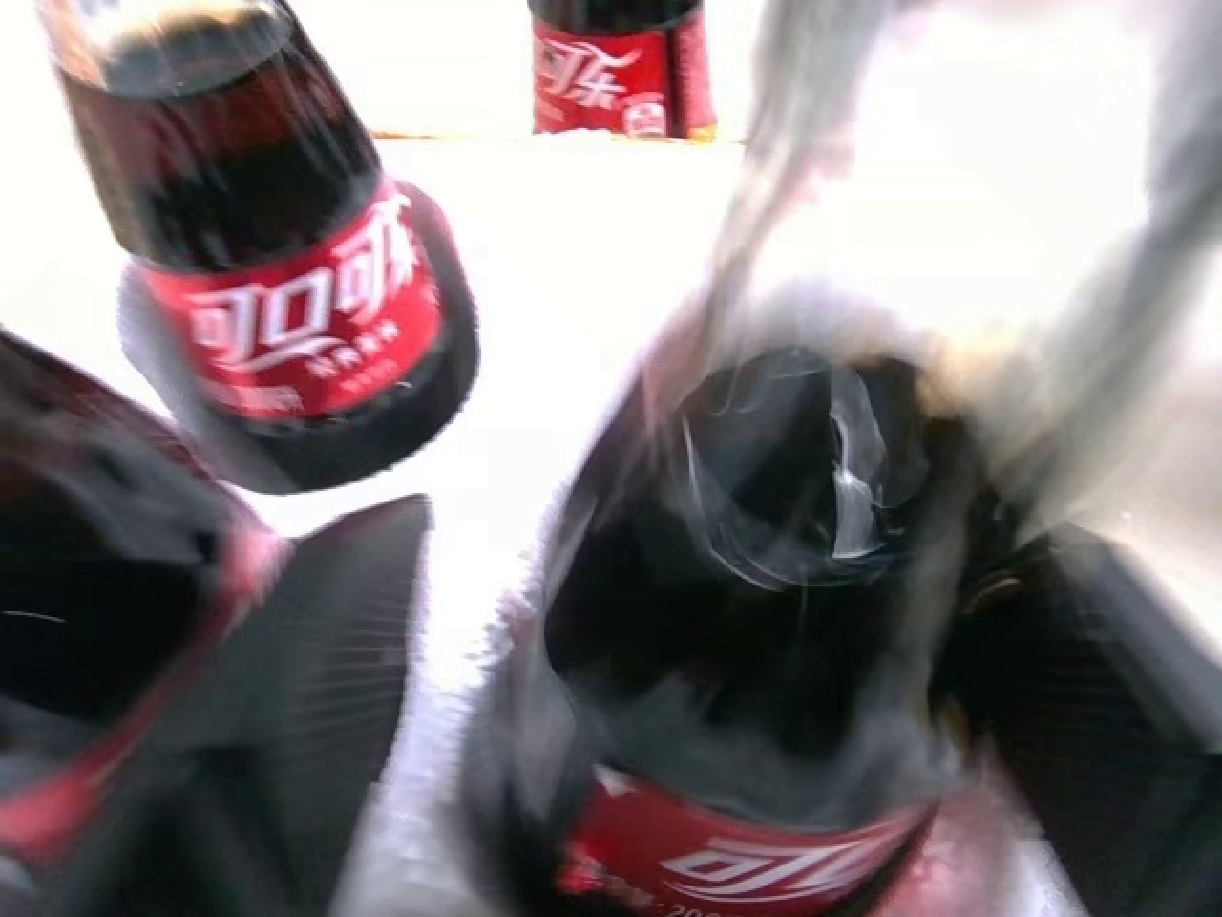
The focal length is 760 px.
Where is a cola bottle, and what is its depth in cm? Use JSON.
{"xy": [621, 67], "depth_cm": 19.2}
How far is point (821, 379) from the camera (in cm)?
6.8
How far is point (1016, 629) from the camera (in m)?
0.077
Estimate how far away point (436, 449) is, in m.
0.149
